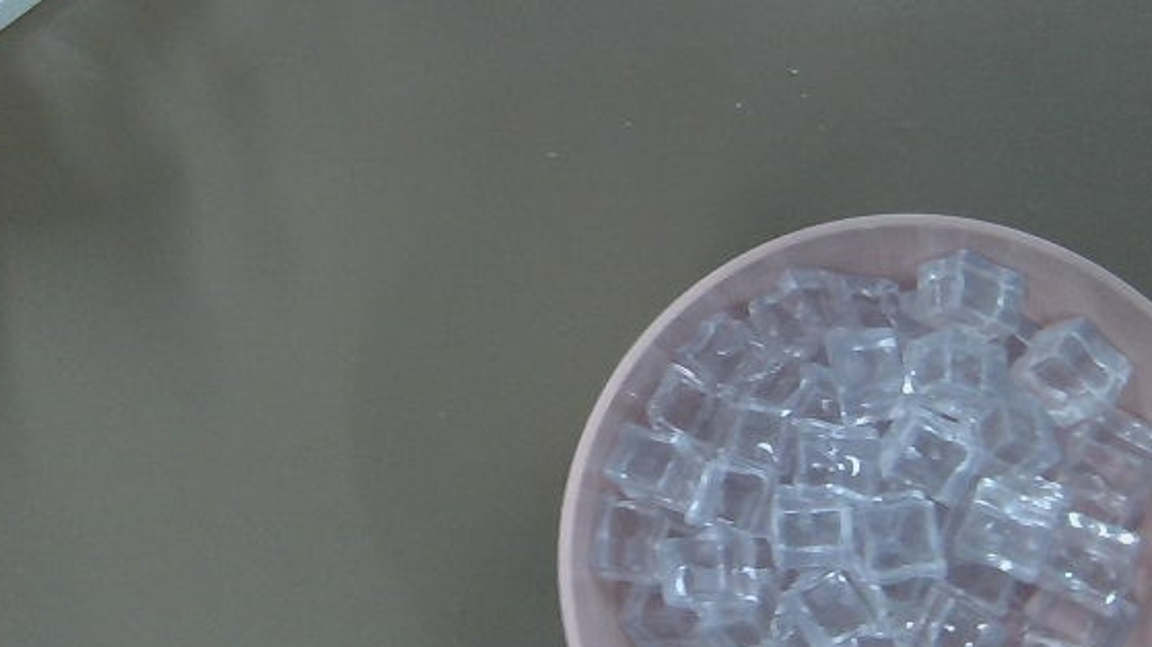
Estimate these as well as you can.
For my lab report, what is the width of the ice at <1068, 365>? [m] 0.029 m
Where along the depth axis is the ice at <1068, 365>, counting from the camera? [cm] 28.6 cm
